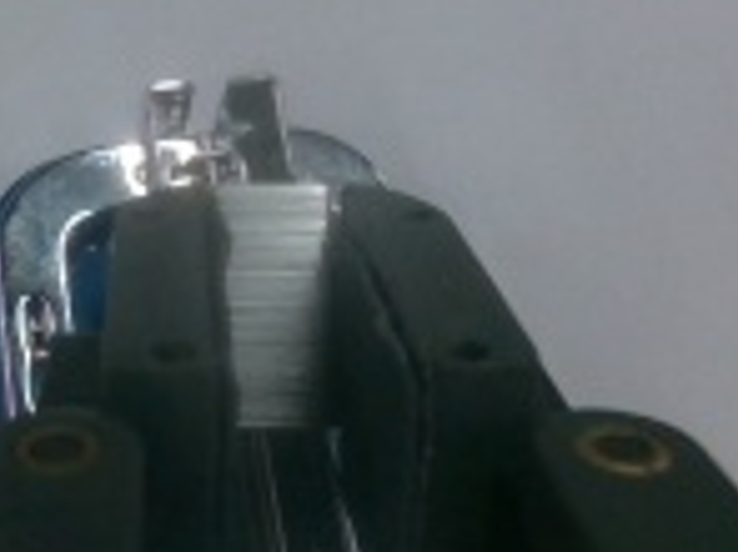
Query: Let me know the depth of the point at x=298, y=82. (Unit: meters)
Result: About 0.164m
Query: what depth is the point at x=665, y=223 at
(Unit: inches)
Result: About 6.7in
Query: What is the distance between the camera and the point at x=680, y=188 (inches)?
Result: About 6.8in
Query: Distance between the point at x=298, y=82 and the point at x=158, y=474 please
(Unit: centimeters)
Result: About 10.1cm
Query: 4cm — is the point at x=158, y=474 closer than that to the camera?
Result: No
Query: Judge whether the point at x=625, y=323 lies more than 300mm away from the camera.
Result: No
